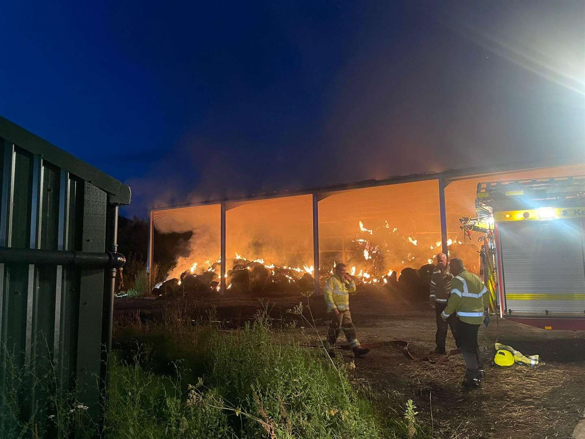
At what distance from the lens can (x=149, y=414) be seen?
356 centimetres

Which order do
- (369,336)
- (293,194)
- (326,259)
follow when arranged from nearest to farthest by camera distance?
(369,336) < (293,194) < (326,259)

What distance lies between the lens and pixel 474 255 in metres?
16.0

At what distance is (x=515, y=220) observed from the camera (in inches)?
293

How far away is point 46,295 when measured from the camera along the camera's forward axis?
2660 mm

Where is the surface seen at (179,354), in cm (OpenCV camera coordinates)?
(-156, 187, 561)

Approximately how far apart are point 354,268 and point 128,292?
10282 millimetres

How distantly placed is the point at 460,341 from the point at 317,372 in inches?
97.5

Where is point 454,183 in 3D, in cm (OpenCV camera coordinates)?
(600, -132, 1504)

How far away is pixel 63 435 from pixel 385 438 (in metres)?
2.37

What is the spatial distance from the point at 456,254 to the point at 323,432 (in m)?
14.3

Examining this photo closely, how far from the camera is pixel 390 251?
17.9m

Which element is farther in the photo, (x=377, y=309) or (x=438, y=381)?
(x=377, y=309)

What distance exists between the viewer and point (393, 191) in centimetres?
1598

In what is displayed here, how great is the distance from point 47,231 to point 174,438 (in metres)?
1.68

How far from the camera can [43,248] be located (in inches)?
106

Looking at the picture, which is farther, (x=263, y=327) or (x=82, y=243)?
(x=263, y=327)

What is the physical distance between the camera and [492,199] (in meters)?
7.49

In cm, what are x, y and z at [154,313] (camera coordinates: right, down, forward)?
(-400, 272, 1177)

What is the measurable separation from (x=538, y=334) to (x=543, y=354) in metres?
2.02

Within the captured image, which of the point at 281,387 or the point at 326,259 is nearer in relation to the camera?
the point at 281,387

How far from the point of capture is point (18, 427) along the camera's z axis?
2.45m

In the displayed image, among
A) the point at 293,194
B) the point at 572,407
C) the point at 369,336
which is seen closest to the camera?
the point at 572,407
